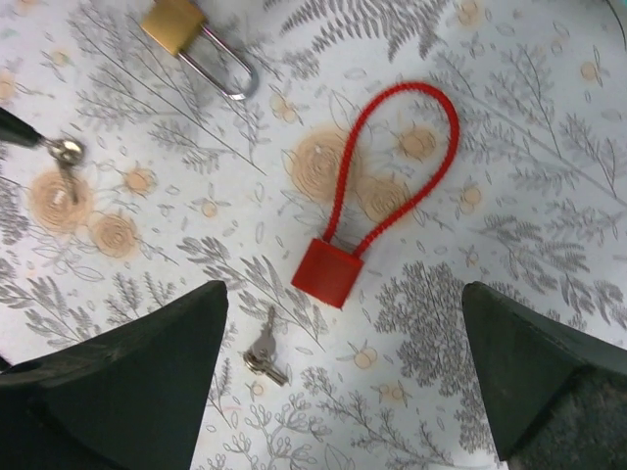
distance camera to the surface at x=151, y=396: 3.8 inches.
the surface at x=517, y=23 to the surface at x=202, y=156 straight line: 8.0 inches.
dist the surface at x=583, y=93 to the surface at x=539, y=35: 1.7 inches.
